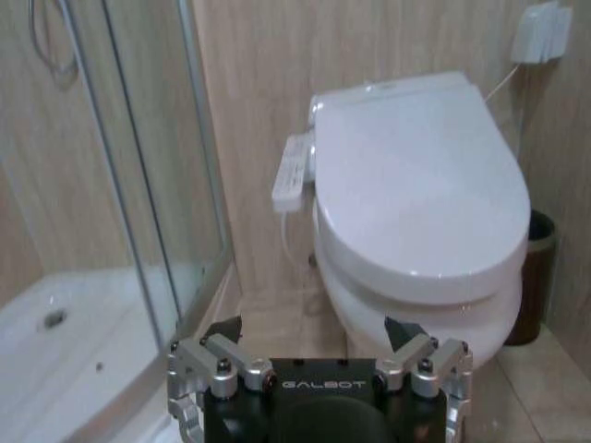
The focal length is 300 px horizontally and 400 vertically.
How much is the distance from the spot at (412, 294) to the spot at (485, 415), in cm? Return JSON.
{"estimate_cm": 56.5}
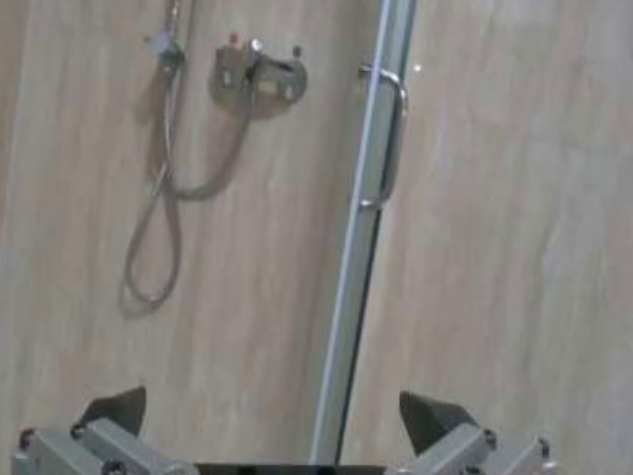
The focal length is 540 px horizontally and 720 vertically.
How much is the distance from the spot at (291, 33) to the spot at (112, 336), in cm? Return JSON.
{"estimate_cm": 67.0}
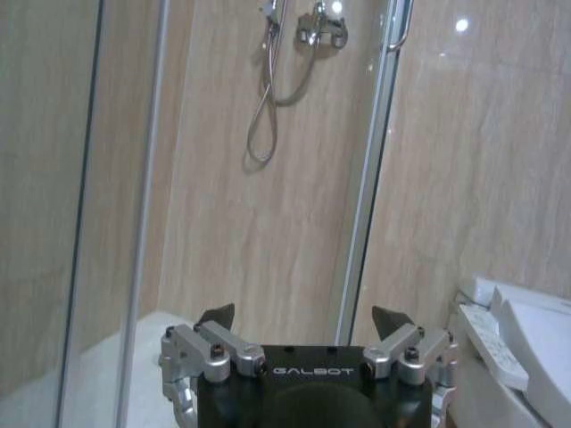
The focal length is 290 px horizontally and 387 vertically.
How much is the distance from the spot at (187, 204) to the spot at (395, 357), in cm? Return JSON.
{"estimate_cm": 124.6}
